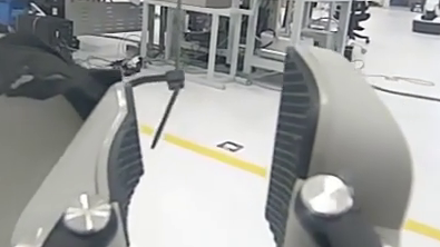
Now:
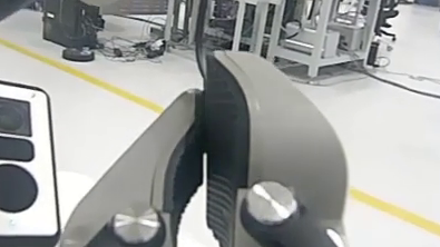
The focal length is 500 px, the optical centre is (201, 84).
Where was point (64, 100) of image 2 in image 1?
hidden
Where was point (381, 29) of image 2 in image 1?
[354, 32]
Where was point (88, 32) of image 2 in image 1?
[63, 54]
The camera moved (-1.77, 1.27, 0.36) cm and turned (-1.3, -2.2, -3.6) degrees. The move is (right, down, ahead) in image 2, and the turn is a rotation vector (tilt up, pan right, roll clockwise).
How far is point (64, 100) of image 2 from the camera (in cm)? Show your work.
Same point in image 1: hidden, so can't triangulate
Estimated depth ~ 293.0 cm
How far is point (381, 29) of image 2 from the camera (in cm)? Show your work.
Same point in image 1: (354, 32)
Lens distortion: small
With the camera's turn undone = (354, 32) rotated by (1.3, 2.2, 3.6) degrees = (379, 30)
Shift in x = 379 - 381 = -2 px, too small to triangulate
Estimated depth ~ 486.4 cm
